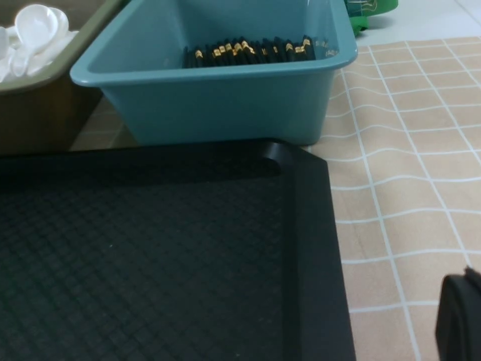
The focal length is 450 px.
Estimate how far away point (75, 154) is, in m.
0.40
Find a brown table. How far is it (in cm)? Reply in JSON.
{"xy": [453, 175], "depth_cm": 37.3}
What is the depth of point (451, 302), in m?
0.10
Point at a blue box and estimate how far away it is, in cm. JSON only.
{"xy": [216, 101], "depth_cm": 36.7}
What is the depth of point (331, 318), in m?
0.24
